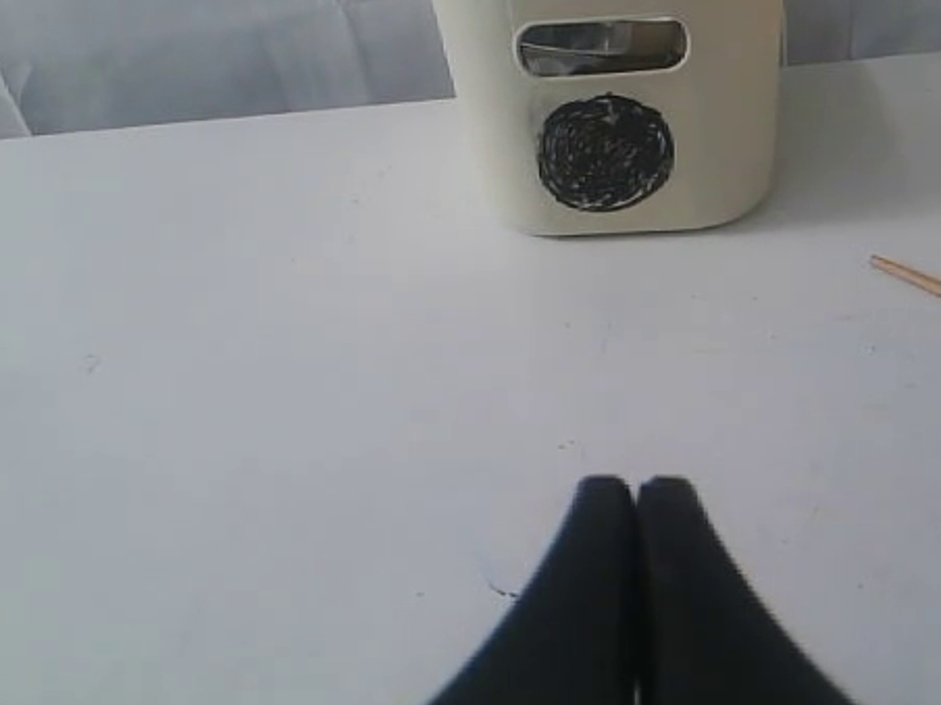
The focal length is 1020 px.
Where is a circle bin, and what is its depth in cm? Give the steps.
Location: (650, 136)
Endpoints: (447, 51), (782, 34)
Span in the image = √((782 - 447)² + (51 - 34)²) = 335 px
Actual span ≈ 15.6 cm
Distance = focal length · actual span / span in the image = 1020 · 15.6 / 335 = 47.5 cm
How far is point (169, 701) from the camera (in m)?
0.310
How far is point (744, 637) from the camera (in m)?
0.082
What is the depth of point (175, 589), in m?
0.349
